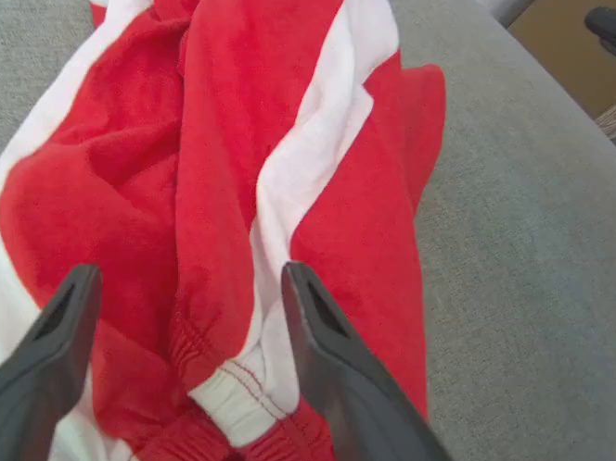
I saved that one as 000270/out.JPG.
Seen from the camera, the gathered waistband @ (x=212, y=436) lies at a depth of 11.8cm.
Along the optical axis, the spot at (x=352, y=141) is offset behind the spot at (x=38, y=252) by 5.6cm.
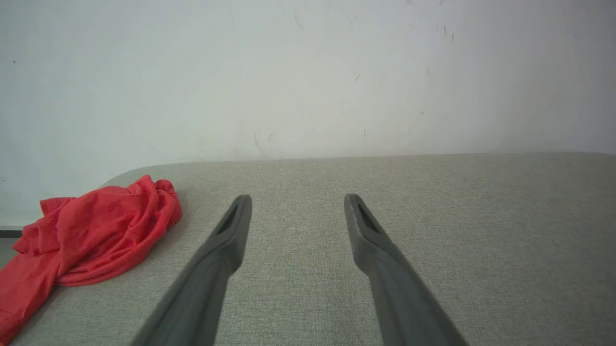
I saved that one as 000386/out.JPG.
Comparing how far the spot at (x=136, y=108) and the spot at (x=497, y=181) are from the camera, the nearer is the spot at (x=497, y=181).
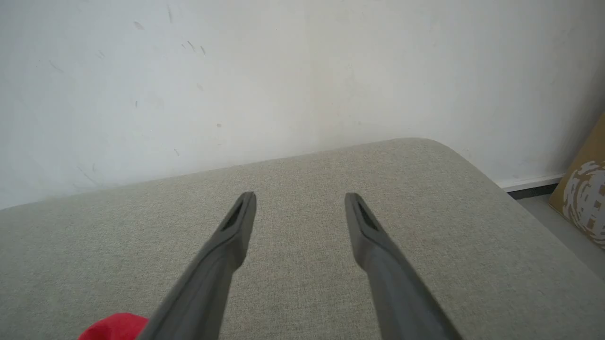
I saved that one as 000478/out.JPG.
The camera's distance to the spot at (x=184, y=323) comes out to 5.8cm.
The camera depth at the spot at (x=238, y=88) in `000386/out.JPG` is 52.6cm.
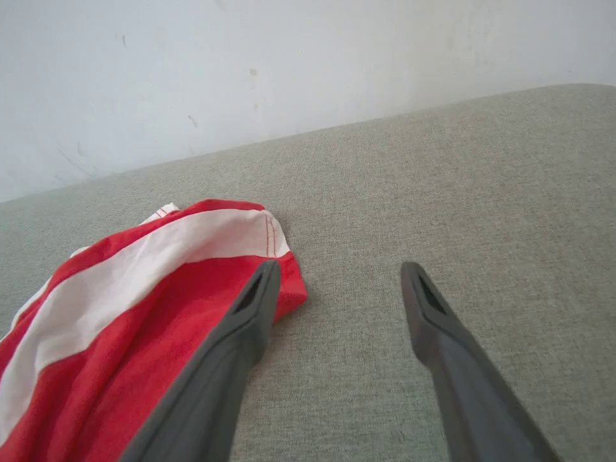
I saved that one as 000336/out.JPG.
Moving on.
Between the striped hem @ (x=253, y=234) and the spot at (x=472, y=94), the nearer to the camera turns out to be the striped hem @ (x=253, y=234).
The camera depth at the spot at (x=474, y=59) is 40.4cm.
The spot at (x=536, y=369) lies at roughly 14.2cm from the camera.
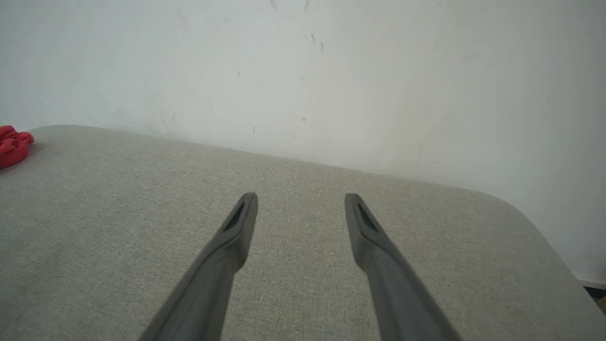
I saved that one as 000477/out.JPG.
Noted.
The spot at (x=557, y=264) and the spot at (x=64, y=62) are 113.0cm apart.
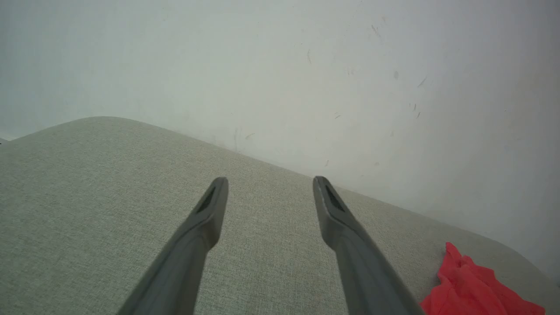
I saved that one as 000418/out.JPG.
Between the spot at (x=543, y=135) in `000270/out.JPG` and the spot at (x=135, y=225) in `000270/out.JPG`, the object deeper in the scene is the spot at (x=543, y=135) in `000270/out.JPG`.
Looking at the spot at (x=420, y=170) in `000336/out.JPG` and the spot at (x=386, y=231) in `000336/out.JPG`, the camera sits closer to the spot at (x=386, y=231) in `000336/out.JPG`.
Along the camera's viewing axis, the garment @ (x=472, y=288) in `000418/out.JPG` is 24.1cm out.
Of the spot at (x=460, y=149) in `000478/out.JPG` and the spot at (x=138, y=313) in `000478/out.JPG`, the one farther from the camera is the spot at (x=460, y=149) in `000478/out.JPG`.
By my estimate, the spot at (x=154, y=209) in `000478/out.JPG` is 36.3cm from the camera.
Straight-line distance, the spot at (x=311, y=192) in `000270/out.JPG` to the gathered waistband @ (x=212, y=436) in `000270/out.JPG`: 8.4cm.
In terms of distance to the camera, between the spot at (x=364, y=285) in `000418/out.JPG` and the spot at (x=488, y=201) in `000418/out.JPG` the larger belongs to the spot at (x=488, y=201) in `000418/out.JPG`.
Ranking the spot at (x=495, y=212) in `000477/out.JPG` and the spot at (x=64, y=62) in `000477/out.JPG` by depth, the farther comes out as the spot at (x=64, y=62) in `000477/out.JPG`.
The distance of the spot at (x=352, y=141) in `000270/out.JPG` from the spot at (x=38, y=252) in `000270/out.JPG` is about 11.7cm.
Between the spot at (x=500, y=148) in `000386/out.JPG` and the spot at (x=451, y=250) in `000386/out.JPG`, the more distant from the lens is the spot at (x=500, y=148) in `000386/out.JPG`.
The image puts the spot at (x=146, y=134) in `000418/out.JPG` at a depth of 42.0cm.
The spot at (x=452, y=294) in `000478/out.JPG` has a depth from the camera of 20.4cm.
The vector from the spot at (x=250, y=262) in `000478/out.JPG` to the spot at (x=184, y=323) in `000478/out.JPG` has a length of 20.8cm.
